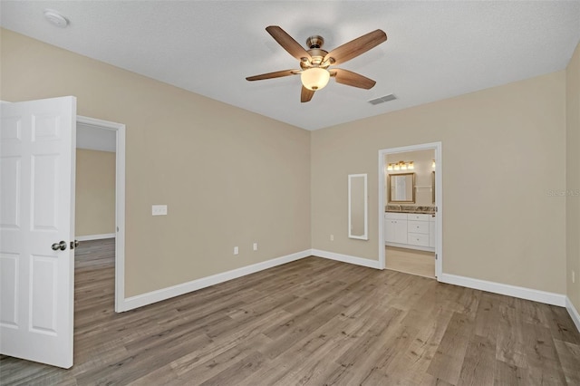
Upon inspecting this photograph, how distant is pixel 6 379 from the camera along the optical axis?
1797mm

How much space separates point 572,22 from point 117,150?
15.7 feet

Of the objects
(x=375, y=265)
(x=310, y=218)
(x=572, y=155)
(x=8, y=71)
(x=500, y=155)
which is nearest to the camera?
(x=8, y=71)

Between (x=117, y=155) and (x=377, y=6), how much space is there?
10.4 feet

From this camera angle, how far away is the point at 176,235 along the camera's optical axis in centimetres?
339

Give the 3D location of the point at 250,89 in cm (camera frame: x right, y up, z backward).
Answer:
(-57, 151, -345)

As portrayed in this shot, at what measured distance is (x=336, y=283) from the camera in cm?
382

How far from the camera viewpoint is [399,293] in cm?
342

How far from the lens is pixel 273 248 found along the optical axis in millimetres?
4746

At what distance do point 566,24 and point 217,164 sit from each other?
4181mm

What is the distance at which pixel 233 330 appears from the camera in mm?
2488

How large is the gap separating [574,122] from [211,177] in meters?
4.59

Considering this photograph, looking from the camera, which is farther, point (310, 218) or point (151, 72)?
point (310, 218)

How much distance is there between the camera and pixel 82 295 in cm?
333

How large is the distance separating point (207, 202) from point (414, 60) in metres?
3.34

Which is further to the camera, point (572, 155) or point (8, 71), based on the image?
point (572, 155)

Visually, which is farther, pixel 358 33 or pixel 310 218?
pixel 310 218

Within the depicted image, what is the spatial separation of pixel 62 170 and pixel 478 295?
16.3ft

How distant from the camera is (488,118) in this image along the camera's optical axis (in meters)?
3.48

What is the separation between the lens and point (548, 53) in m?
2.57

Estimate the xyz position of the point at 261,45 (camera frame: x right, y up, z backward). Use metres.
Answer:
(-0.29, 1.51, -2.44)

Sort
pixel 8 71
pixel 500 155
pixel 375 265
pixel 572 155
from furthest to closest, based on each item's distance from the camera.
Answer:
pixel 375 265, pixel 500 155, pixel 572 155, pixel 8 71

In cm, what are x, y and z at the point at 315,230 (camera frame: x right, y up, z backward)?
(61, -88, -558)
